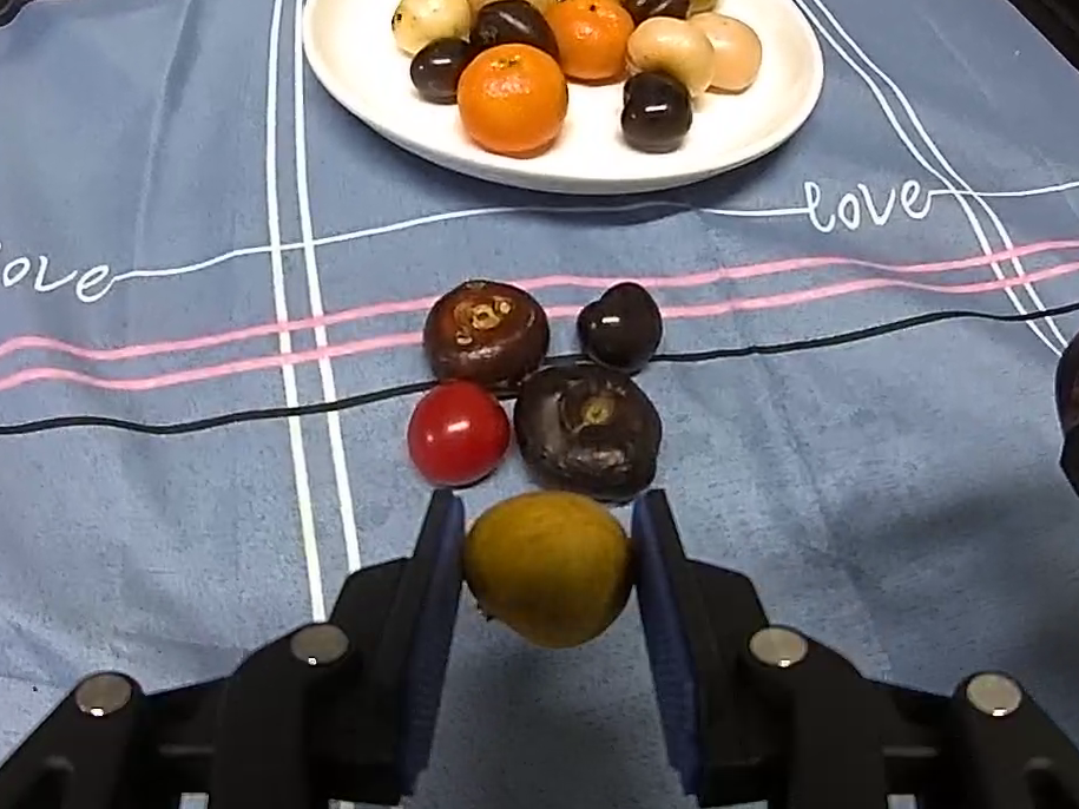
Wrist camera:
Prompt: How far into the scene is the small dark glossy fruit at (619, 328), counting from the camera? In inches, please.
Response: Depth: 9.6 inches.

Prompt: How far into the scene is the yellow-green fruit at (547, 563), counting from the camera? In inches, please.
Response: Depth: 4.3 inches.

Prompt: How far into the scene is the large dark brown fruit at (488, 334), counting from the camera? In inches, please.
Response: Depth: 9.2 inches.

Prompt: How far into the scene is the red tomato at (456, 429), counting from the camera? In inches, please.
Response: Depth: 8.4 inches.

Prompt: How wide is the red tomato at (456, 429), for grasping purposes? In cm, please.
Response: 3.2 centimetres wide.

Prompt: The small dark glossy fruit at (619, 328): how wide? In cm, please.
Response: Just about 3.0 centimetres.

